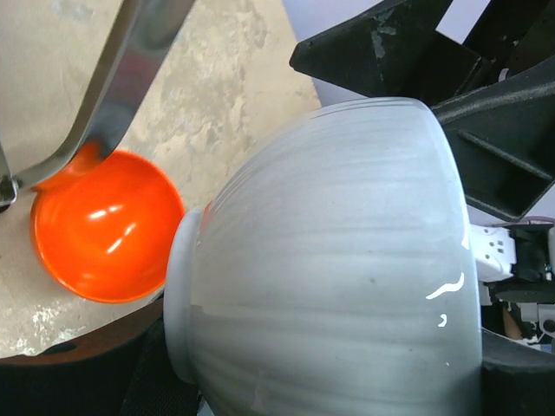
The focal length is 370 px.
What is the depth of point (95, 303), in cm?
30.4
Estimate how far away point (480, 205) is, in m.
0.162
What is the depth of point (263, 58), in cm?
53.3
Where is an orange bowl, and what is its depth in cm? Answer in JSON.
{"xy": [107, 218], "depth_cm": 29.1}
